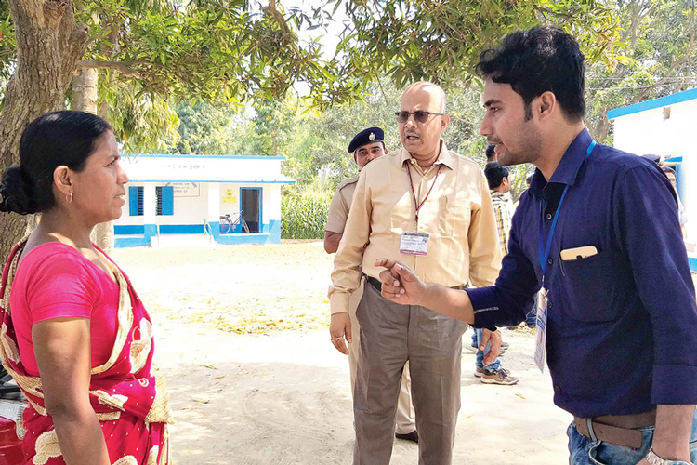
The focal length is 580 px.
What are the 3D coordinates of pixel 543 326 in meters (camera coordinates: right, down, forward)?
(0.62, 0.30, 1.85)

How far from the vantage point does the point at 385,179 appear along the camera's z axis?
3383 millimetres

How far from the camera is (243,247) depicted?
24.6 m

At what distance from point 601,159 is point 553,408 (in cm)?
400

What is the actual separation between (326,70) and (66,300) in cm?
410

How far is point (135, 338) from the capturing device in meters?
1.92

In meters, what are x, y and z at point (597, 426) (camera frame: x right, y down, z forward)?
(0.73, 0.57, 1.69)

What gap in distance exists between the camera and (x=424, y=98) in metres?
3.38

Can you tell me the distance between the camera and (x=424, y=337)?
3162 mm

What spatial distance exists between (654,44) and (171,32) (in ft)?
74.8

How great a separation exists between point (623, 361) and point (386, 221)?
1816 millimetres

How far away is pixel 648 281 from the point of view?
58.4 inches

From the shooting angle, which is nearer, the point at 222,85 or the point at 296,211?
the point at 222,85

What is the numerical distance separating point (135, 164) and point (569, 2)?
23.6 meters

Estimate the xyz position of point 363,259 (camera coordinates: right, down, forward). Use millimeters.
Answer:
(90, 161, 3420)

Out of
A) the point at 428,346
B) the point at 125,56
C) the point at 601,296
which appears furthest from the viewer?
the point at 125,56

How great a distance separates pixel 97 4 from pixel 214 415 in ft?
12.5

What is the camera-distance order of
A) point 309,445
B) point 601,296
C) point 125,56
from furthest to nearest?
point 125,56
point 309,445
point 601,296

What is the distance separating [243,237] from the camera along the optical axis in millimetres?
27328

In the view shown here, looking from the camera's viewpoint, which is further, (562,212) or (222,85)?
(222,85)

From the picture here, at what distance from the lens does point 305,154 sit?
39781 millimetres

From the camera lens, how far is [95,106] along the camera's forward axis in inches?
284

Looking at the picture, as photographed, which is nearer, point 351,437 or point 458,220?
point 458,220
